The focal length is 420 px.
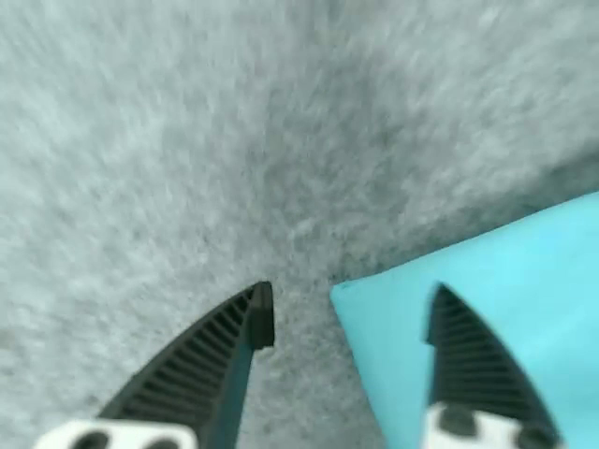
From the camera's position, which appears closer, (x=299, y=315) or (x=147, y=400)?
(x=147, y=400)

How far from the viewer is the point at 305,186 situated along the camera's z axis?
17.9 centimetres

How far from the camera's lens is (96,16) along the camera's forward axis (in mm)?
176

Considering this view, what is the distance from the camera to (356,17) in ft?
0.58

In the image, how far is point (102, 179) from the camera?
0.18 meters

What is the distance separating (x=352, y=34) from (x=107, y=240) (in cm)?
13.5

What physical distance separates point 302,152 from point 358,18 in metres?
0.06

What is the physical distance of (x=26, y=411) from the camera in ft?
0.59

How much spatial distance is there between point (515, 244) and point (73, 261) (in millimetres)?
184

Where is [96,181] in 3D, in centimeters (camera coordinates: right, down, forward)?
(-8.4, -1.8, 17.8)

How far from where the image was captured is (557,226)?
0.572 feet

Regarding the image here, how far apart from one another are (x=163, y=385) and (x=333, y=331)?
10.4 centimetres

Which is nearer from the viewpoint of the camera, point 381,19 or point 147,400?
point 147,400

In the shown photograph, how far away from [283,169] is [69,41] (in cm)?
10.3

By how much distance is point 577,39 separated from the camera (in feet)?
0.58

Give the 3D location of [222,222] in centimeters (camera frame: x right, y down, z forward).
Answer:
(-3.2, -0.2, 17.9)

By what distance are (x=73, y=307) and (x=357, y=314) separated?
0.12 meters

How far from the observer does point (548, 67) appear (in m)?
0.18

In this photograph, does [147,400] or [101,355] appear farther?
[101,355]

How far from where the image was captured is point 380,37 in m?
0.18

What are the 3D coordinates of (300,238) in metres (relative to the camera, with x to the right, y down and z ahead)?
(0.001, 0.006, 0.179)
